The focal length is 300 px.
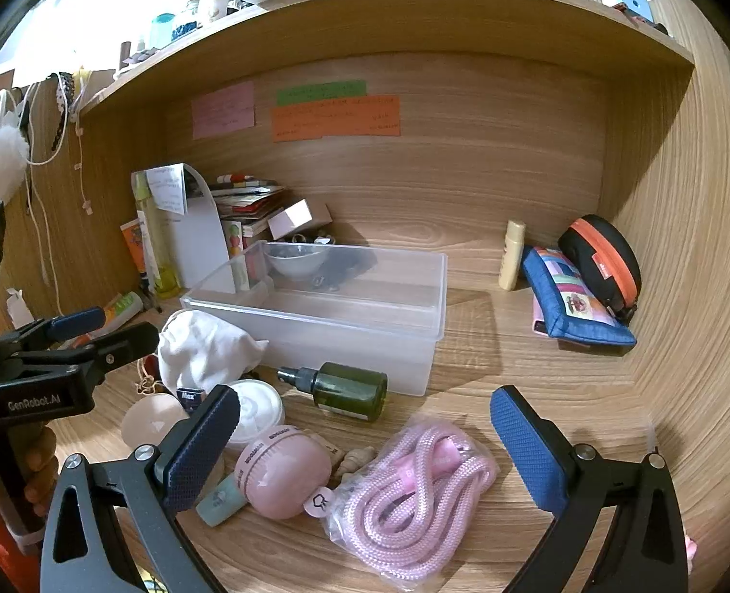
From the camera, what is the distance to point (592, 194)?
0.334 m

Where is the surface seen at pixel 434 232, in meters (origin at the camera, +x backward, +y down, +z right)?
(-0.440, -0.098, 0.106)

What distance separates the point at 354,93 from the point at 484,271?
339 mm

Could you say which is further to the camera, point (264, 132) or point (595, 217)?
point (264, 132)

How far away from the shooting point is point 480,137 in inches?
13.84

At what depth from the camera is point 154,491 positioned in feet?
0.149

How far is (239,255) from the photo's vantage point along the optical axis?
13.92 inches

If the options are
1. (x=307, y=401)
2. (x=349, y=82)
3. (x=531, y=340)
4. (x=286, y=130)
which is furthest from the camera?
(x=286, y=130)

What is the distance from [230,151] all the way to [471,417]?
53.3 cm

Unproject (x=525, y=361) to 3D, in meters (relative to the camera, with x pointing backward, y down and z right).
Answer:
(-0.279, 0.068, 0.171)

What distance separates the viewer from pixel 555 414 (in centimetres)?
21.5

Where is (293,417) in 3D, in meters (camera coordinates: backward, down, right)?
(-0.236, 0.104, -0.062)

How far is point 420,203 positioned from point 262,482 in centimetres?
40.2

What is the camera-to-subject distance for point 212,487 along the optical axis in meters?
0.168

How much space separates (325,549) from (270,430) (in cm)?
8.9

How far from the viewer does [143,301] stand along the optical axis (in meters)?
0.396

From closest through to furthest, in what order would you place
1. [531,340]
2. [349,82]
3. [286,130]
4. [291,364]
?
[291,364] → [531,340] → [349,82] → [286,130]

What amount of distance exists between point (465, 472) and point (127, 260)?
58.6 cm

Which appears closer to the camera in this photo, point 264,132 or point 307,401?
point 307,401

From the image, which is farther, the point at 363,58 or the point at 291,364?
the point at 363,58

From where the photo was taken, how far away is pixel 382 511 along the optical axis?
0.455 ft

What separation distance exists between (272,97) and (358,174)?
0.197m

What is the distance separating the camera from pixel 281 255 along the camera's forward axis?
0.398 metres
